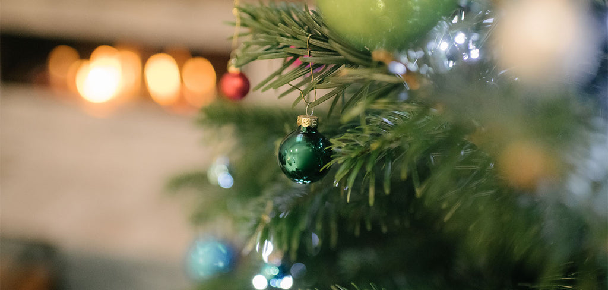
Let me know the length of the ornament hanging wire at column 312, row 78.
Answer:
0.043m
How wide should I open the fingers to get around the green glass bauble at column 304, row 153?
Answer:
0.027m
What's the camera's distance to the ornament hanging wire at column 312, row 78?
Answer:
0.264m
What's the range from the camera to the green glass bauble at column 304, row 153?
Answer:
0.246m
